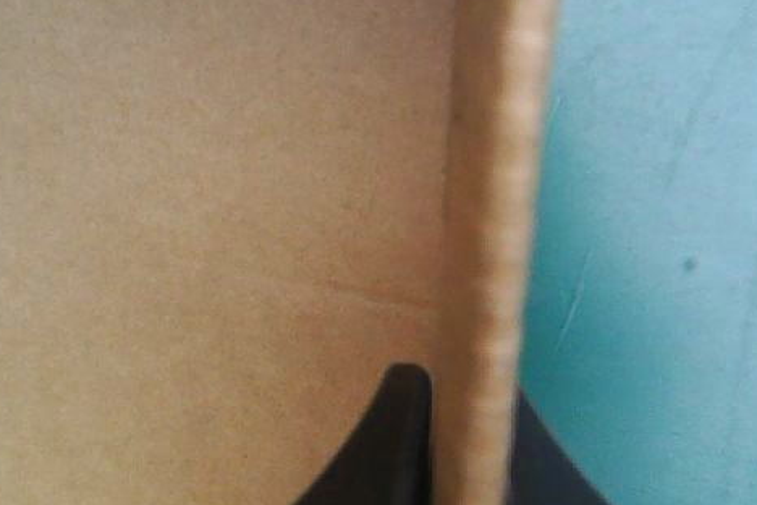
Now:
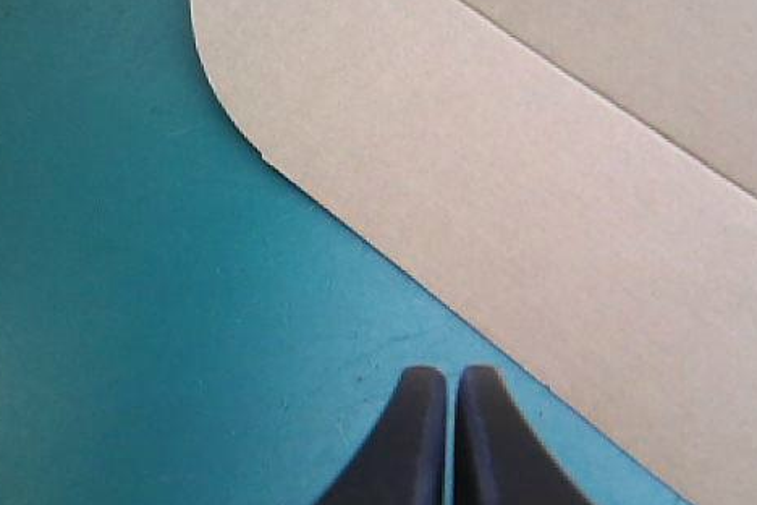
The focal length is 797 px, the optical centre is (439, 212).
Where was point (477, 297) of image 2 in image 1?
out of view
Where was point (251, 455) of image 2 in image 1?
out of view
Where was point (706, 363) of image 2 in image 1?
out of view
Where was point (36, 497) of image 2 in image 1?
out of view
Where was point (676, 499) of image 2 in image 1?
out of view
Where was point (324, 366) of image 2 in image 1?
out of view
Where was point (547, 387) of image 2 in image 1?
out of view
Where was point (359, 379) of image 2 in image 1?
out of view
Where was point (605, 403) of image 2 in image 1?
out of view
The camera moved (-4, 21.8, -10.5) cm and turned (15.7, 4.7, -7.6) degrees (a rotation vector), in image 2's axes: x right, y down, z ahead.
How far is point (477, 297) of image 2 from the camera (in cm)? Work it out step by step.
In image 1: out of view, so can't triangulate
Depth by eye ~ 30.0 cm
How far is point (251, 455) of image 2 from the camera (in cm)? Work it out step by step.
In image 1: out of view, so can't triangulate
Depth by eye ~ 28.4 cm
